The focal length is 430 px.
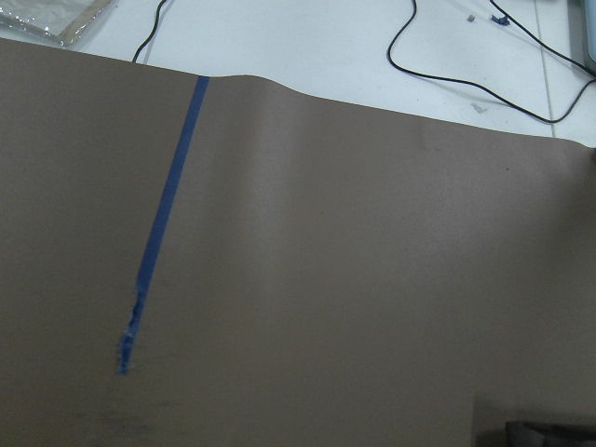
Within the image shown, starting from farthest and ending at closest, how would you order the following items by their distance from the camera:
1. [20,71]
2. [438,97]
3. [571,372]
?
1. [438,97]
2. [20,71]
3. [571,372]

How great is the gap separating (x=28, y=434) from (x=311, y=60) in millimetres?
478

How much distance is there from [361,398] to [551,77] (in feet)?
1.699

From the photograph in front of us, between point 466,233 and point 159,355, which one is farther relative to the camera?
point 466,233

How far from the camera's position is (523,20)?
2.035 feet

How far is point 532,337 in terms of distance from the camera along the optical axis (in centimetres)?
32.1

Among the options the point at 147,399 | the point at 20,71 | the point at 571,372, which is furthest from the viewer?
the point at 20,71

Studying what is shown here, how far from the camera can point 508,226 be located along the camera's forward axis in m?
0.358

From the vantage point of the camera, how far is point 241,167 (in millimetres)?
355

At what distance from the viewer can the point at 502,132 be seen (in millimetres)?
397

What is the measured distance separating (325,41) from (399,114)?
0.228m

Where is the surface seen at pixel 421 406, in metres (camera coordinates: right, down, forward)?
(0.083, 0.122, 0.293)

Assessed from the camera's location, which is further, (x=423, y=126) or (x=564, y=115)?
(x=564, y=115)

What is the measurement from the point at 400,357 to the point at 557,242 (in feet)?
0.556

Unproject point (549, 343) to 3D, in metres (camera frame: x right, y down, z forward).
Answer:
(0.186, 0.087, 0.320)

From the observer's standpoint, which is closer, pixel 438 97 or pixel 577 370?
pixel 577 370

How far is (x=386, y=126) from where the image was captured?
387mm

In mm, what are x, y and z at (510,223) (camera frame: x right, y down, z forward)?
(176, -3, 359)

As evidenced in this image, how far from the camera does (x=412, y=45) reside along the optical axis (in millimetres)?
578

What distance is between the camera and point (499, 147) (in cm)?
39.0

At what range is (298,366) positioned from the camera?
0.295 meters

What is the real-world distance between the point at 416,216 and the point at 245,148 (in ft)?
0.499

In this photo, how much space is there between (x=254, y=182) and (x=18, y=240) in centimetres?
17.7
